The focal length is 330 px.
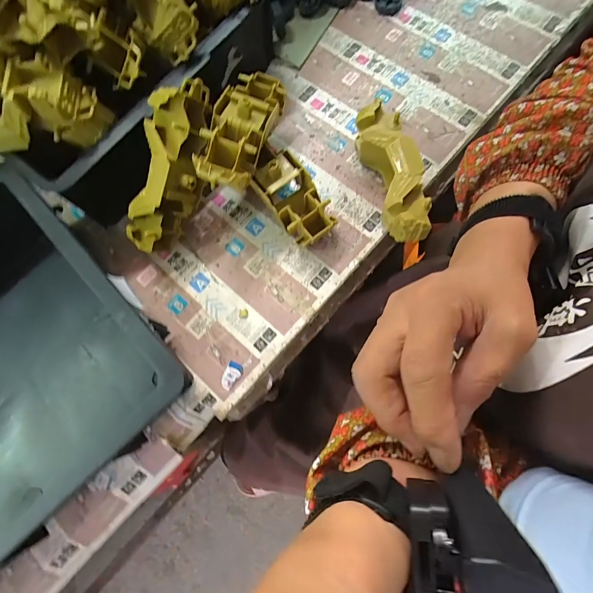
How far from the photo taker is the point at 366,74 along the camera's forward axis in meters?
0.434

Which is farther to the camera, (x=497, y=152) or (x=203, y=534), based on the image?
(x=203, y=534)

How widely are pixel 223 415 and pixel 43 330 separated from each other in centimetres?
23.3

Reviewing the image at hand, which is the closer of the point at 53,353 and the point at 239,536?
the point at 53,353

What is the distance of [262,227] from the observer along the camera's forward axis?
1.357 ft

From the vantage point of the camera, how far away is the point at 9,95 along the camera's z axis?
11.40 inches

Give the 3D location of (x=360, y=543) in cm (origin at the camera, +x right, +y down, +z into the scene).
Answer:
(2.4, 9.3, 12.6)

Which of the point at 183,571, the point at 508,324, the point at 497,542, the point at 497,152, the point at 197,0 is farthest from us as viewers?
the point at 183,571

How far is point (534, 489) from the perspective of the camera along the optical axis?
0.676ft

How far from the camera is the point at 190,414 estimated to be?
0.364 meters

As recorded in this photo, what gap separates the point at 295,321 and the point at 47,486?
0.306 m

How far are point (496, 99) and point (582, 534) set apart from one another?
461 millimetres

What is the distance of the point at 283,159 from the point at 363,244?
13.4cm

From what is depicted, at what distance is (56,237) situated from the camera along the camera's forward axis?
0.317 meters

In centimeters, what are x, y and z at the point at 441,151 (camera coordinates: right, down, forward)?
(17.9, -17.8, 41.3)

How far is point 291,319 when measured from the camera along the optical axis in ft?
1.247

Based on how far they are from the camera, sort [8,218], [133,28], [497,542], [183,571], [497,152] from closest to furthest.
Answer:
[497,542] < [497,152] < [133,28] < [8,218] < [183,571]

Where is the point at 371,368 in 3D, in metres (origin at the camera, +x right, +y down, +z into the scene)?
(0.043, 0.041, 0.191)

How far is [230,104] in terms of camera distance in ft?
1.152

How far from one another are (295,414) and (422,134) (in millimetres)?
429

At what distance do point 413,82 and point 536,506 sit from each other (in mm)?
465

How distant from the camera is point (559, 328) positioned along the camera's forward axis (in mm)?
215

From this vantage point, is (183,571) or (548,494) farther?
(183,571)
